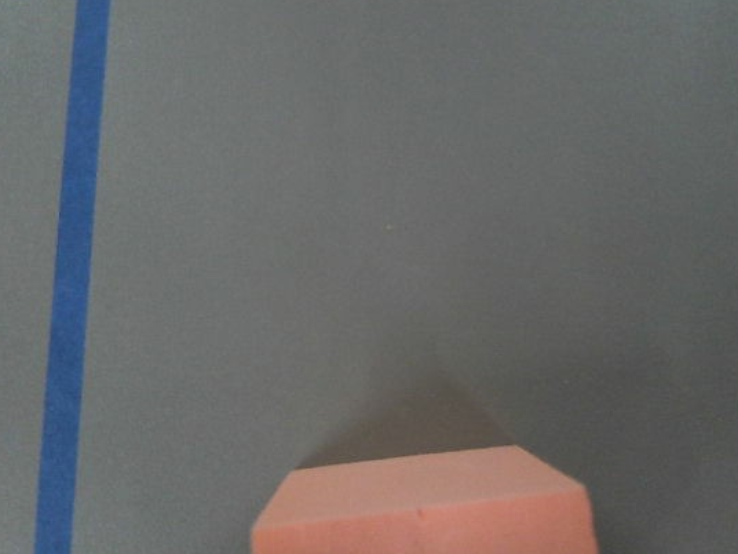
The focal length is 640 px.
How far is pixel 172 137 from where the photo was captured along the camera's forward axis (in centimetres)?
19.4

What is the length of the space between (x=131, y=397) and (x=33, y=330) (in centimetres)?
3.5

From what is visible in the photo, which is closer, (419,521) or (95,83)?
(419,521)

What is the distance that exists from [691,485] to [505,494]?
8.6 cm

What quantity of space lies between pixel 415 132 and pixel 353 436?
0.091 metres

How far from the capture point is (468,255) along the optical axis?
7.43 inches

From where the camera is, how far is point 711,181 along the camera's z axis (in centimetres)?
19.0

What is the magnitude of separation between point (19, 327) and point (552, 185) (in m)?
0.162

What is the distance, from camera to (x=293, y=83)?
0.639 feet

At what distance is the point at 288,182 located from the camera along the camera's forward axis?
192mm

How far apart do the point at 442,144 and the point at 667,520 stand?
12.6cm

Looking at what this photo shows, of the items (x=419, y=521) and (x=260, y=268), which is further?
(x=260, y=268)

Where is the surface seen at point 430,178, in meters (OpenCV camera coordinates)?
(0.018, -0.030, 0.191)

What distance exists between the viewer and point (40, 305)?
0.189 metres

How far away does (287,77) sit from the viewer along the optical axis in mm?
195

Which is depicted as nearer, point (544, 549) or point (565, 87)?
point (544, 549)

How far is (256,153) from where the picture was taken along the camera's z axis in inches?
7.59

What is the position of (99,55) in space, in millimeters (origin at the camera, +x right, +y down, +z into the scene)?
(-83, -68, 197)

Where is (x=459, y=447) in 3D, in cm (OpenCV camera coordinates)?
(2.6, 4.9, 18.3)

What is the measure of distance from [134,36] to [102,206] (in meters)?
0.054

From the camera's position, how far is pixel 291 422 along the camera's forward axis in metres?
0.185
